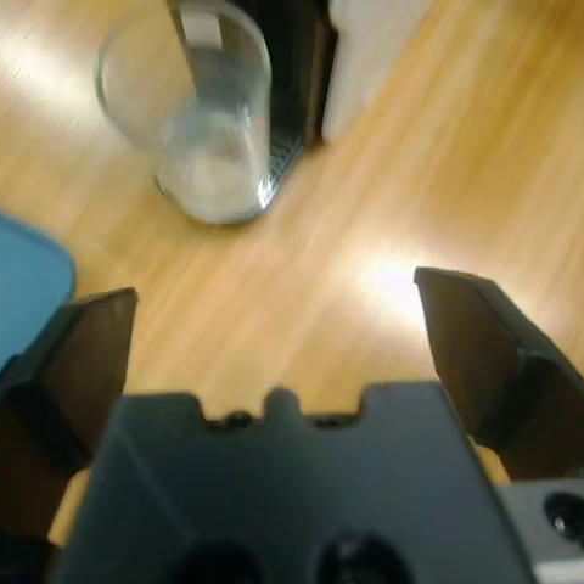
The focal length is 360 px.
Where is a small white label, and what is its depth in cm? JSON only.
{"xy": [200, 27], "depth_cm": 15.6}
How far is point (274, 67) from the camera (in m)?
0.18
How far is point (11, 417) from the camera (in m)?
0.07
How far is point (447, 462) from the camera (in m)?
0.05
